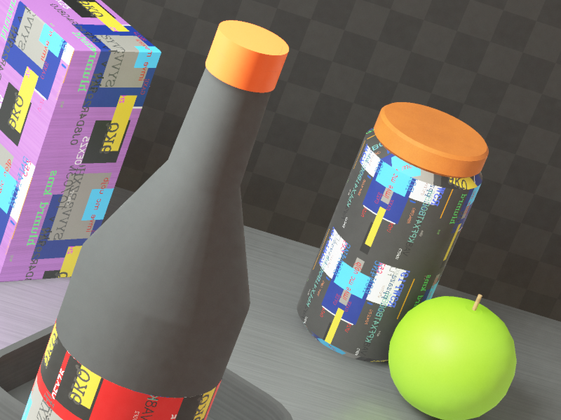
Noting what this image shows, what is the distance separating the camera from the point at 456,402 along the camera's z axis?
1198mm

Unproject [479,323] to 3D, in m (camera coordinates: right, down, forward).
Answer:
(0.118, 0.068, 1.203)

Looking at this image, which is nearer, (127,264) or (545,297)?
(127,264)

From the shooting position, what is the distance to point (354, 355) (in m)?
1.26

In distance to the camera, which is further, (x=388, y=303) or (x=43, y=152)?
(x=388, y=303)

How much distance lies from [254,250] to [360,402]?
0.17 metres

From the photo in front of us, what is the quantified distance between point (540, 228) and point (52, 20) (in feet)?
1.48

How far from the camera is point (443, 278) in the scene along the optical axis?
147.0 centimetres

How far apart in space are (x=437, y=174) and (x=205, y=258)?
15.68 inches

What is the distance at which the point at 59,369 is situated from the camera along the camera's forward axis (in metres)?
0.86

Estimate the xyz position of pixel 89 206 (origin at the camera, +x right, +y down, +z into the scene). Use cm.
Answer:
(-11.4, -0.2, 120.6)

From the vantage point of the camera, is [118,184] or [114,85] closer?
[114,85]

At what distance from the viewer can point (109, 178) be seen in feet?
3.95

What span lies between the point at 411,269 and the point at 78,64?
24.4 centimetres

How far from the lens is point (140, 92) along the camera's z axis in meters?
1.18

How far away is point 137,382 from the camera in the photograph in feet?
2.76

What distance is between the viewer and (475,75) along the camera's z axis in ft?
4.60

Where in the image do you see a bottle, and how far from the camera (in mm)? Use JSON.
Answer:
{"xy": [167, 262], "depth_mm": 828}
